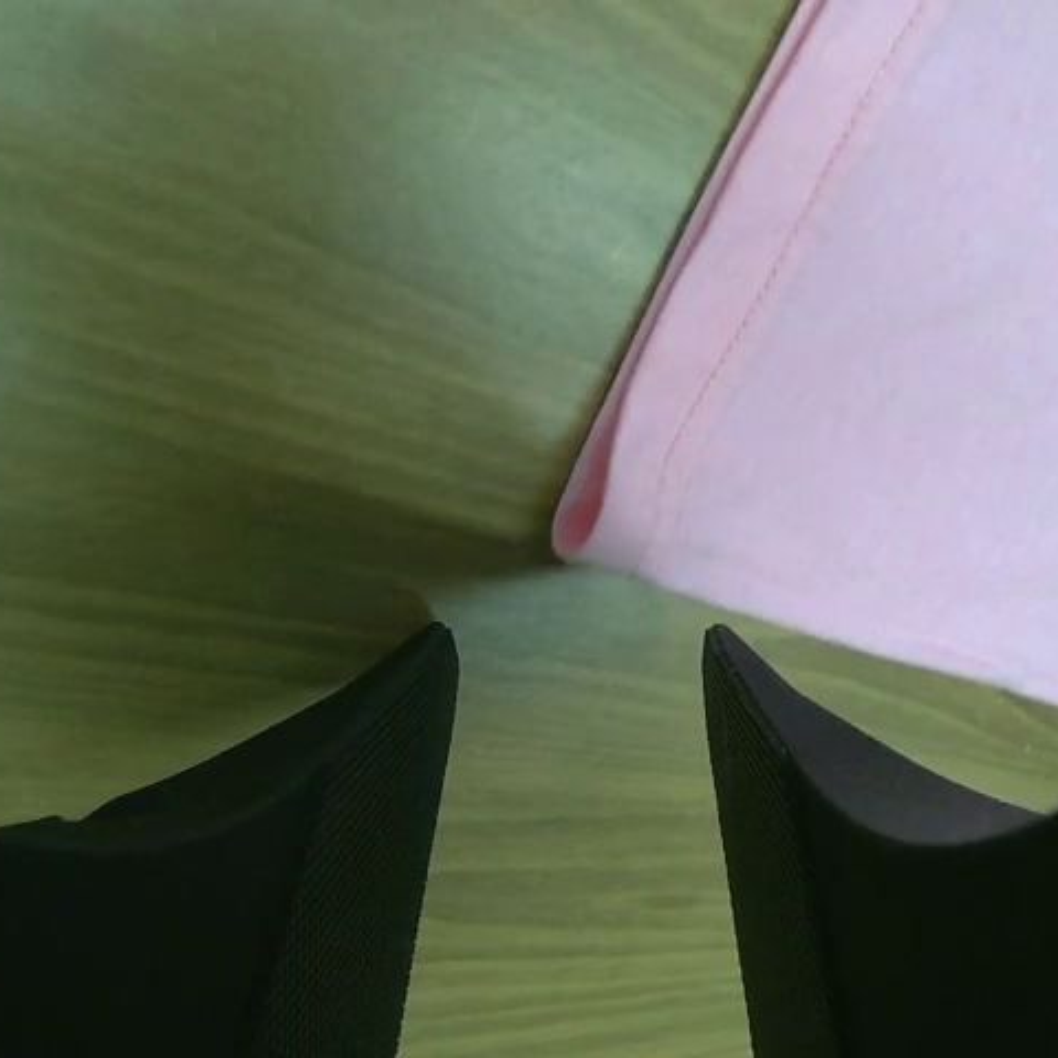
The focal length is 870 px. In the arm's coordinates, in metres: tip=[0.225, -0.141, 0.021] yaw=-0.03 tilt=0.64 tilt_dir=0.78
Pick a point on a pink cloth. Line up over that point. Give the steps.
Pink cloth: at (959, 406)
Going straight down, the gripper lands at: (548, 603)
Gap right in the picture ≈ 0.096 m
Gap up in the picture ≈ 0.024 m
Picture right, in the arm's axes = (cos(yaw), sin(yaw)) = (cos(-0.03), sin(-0.03)) = (1.000, -0.030)
Picture up, in the arm's axes = (-sin(yaw), cos(yaw)) = (0.030, 1.000)
Move = gap right × picture right + gap up × picture up = 0.096 × (1.000, -0.030) + 0.024 × (0.030, 1.000) = (0.097, 0.021) m
New position = tip + move = (0.225, -0.141) + (0.097, 0.021) = (0.322, -0.120) m
Length of the move = √(0.097² + 0.021²) = 0.099 m
Already lined up (within 0.02 m)? 0.099 ≥ 0.02, so no
